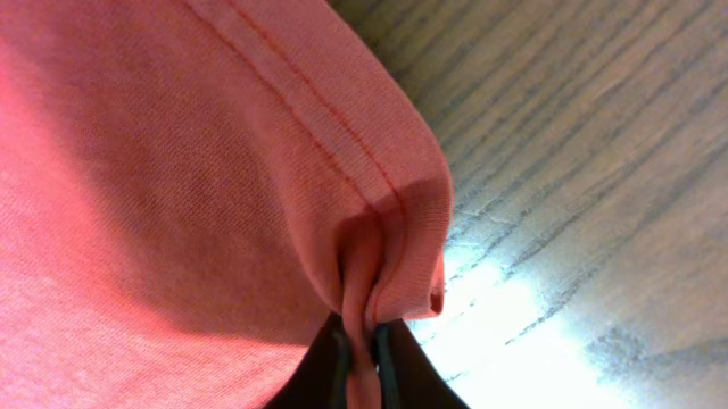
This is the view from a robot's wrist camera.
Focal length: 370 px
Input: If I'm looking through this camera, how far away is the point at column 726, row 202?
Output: 3.6 in.
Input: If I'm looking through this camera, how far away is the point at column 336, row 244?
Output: 3.6 in.
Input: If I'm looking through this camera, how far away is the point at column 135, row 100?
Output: 3.2 in.
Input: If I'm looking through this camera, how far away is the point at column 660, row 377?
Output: 4.2 in.
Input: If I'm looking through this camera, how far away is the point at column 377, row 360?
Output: 3.0 in.
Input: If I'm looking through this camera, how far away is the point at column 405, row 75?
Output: 3.1 in.
